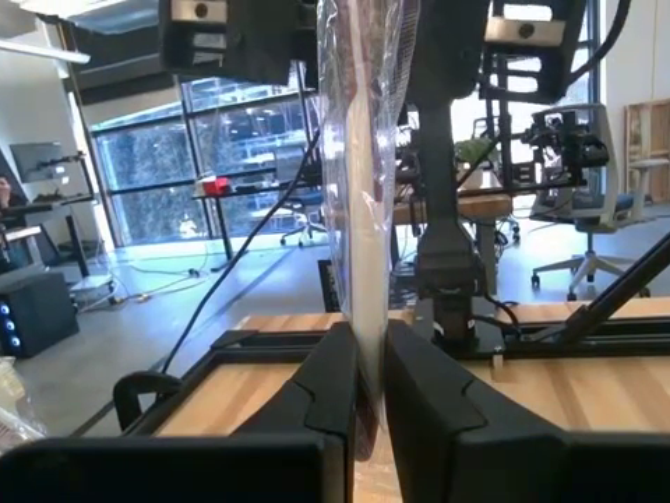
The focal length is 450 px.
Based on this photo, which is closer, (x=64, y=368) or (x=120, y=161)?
(x=64, y=368)

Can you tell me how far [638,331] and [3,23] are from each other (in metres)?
5.154

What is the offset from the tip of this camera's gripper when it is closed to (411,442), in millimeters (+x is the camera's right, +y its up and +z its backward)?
(4, -12, 33)

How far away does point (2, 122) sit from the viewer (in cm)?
414.3

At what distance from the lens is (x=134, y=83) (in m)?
4.690

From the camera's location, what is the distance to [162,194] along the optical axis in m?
4.908

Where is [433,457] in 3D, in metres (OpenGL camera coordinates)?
(0.014, -0.030, -0.066)

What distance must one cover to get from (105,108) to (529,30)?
5.492 meters

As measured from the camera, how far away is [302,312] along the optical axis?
9.629ft

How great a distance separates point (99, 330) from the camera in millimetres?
3239

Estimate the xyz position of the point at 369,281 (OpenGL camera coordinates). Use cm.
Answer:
(0.7, -0.6, -9.8)

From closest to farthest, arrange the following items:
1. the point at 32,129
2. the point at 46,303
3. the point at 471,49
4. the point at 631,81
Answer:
1. the point at 471,49
2. the point at 46,303
3. the point at 631,81
4. the point at 32,129

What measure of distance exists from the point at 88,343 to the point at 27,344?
0.361 meters

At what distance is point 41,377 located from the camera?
2.641m

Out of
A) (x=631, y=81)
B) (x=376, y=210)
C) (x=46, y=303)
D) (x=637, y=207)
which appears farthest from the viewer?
(x=631, y=81)

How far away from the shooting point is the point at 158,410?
56.6 centimetres

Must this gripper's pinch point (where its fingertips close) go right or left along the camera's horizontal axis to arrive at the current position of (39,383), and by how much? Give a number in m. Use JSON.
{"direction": "left", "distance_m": 1.718}

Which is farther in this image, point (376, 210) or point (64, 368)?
point (64, 368)

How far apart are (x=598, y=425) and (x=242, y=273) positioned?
146.65 inches

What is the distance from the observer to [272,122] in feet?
14.709

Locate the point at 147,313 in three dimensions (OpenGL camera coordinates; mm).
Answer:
(-1448, -479, -3456)

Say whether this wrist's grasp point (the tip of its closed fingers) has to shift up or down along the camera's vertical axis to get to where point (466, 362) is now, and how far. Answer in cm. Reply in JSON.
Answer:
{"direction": "down", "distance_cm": 12.7}

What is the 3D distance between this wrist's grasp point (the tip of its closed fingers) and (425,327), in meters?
0.575

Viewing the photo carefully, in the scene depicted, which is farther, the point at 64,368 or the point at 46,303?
the point at 46,303

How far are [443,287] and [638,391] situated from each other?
0.240 m

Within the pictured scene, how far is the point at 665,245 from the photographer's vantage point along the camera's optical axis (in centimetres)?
51.9

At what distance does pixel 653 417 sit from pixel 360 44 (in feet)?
1.692
